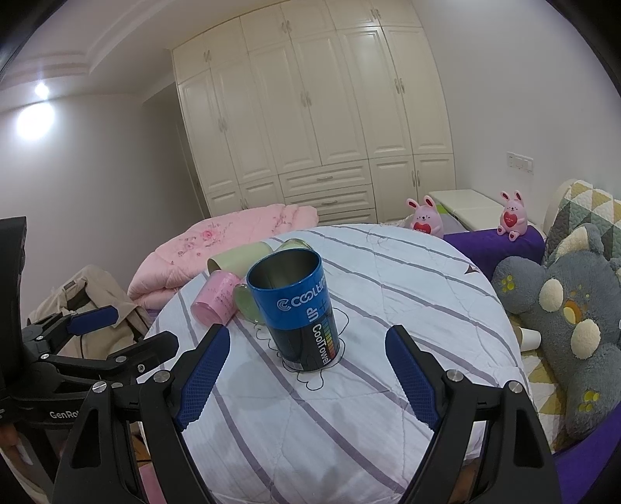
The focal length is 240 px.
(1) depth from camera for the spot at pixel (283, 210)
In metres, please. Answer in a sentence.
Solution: The spot at pixel (283, 210) is at a depth of 1.63 m.
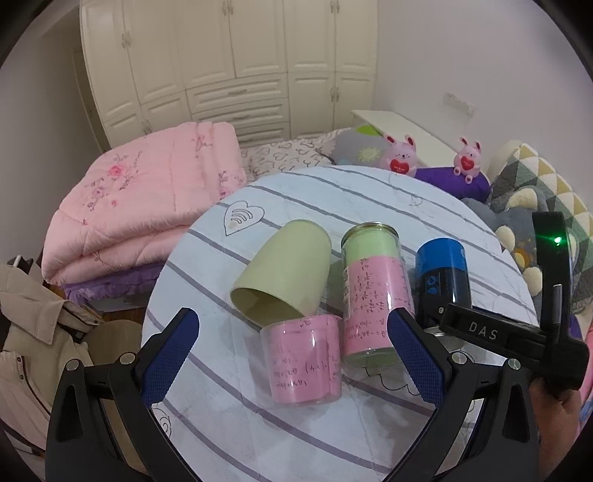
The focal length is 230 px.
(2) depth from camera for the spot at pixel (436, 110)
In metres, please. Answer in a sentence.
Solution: The spot at pixel (436, 110) is at a depth of 1.05 m.
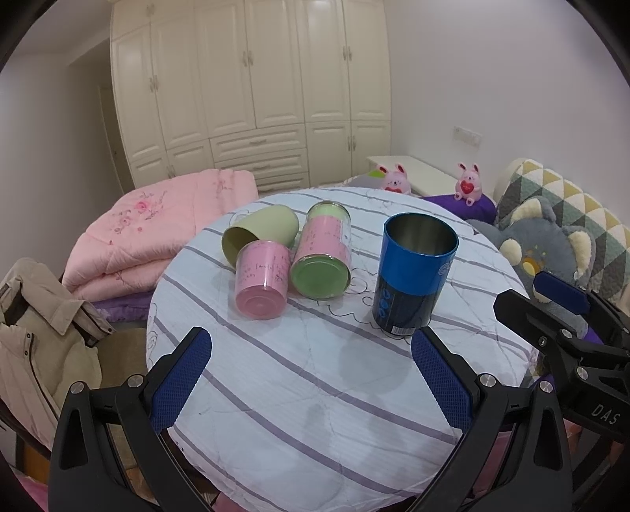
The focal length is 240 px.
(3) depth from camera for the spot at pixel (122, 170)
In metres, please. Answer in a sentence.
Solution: The spot at pixel (122, 170) is at a depth of 2.54 m.
